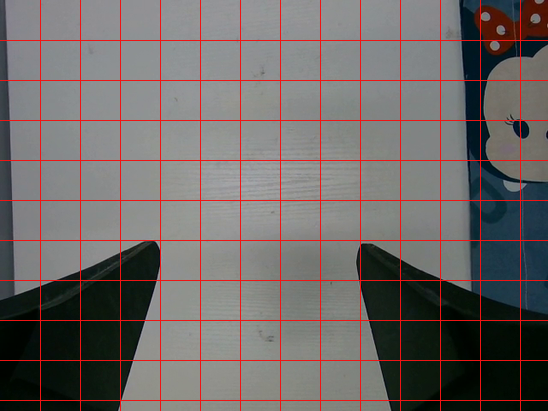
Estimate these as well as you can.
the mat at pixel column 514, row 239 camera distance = 0.319 m
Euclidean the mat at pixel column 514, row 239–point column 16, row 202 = 0.524 m
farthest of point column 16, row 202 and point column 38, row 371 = point column 16, row 202
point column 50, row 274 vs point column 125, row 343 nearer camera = point column 125, row 343
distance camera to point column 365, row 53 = 0.335 m
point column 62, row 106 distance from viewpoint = 0.367 m
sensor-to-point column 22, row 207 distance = 0.370 m
